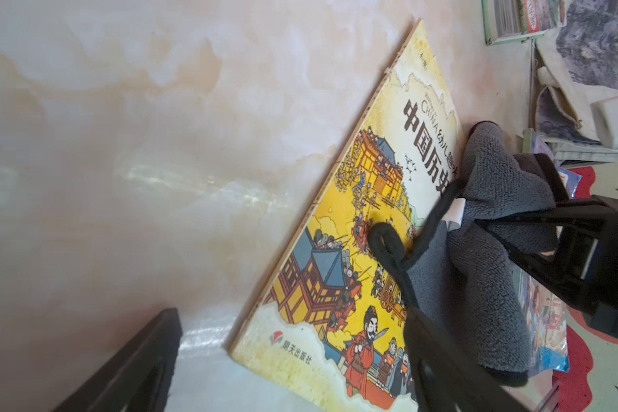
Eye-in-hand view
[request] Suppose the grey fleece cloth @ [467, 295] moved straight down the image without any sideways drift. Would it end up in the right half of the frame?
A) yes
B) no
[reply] A
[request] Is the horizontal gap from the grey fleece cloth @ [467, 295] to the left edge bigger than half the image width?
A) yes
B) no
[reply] A
